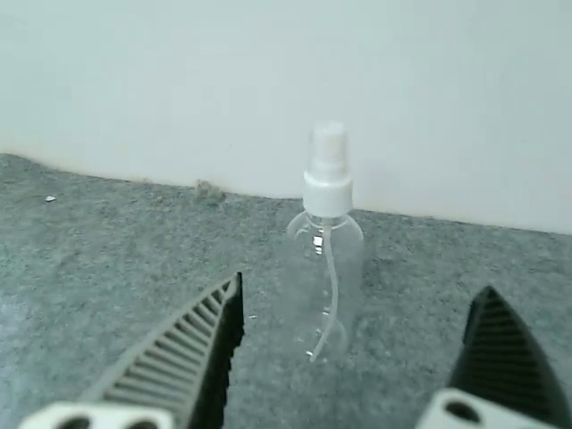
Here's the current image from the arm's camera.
Please compare point [541, 203] and point [154, 356] and say which is nearer to the camera. Return JSON.
Answer:
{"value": "point [154, 356]"}
Please compare point [453, 267] and point [39, 219] and say which is nearer to the camera. Return JSON.
Answer:
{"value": "point [453, 267]"}
Please compare point [281, 390] and point [66, 277] and say which is nearer to the camera. Return JSON.
Answer:
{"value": "point [281, 390]"}
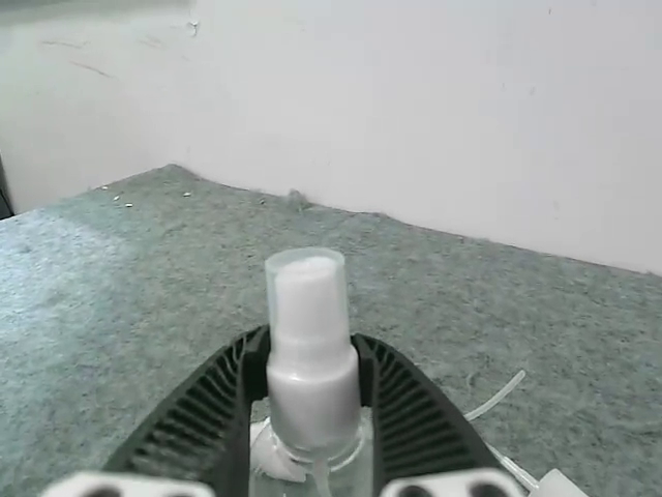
Please compare point [235, 159] and point [360, 69] and say which is nearer to the camera. Return JSON.
Answer:
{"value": "point [360, 69]"}
Please compare point [566, 20] and point [56, 148] and say which is nearer to the camera. Return JSON.
Answer:
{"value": "point [566, 20]"}
Please compare point [64, 108] and point [111, 386] and say which is nearer to the camera. Return JSON.
Answer:
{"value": "point [111, 386]"}
